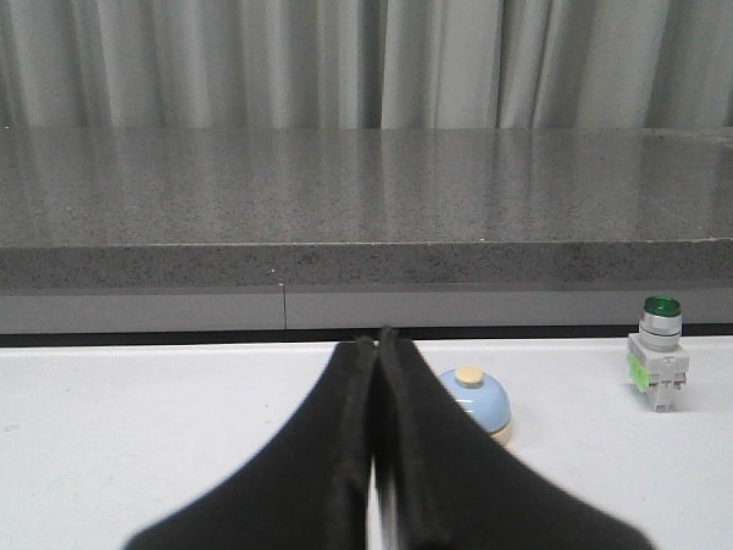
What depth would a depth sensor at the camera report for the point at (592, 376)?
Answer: ~0.499 m
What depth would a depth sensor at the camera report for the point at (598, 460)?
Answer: ~0.407 m
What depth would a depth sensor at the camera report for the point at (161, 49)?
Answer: ~1.064 m
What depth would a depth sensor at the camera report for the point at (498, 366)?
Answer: ~0.515 m
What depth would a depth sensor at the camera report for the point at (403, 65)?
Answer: ~1.052 m
